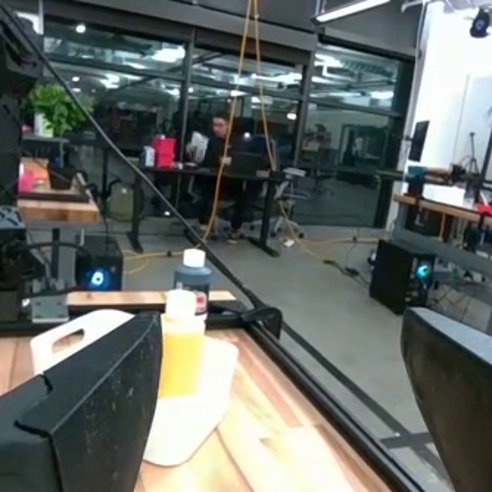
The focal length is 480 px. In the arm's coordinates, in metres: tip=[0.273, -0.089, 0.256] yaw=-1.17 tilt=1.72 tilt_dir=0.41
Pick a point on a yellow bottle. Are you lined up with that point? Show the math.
Yellow bottle: at (183, 326)
Where the gripper would land if lowered straight down: below the image
Gap right in the image ≈ -0.059 m
Gap up in the image ≈ 0.312 m
Image right, in the arm's axes = (cos(yaw), sin(yaw)) = (cos(-1.17), sin(-1.17)) = (0.390, -0.921)
Image up, in the arm's axes = (-sin(yaw), cos(yaw)) = (0.921, 0.390)
Move = gap right × image right + gap up × image up = -0.059 × (0.390, -0.921) + 0.312 × (0.921, 0.390) = (0.264, 0.176) m
New position = tip + move = (0.273, -0.089) + (0.264, 0.176) = (0.537, 0.087) m
Length of the move = √(0.264² + 0.176²) = 0.317 m
Lined up (within 0.02 m)? 0.317 ≥ 0.02, so no
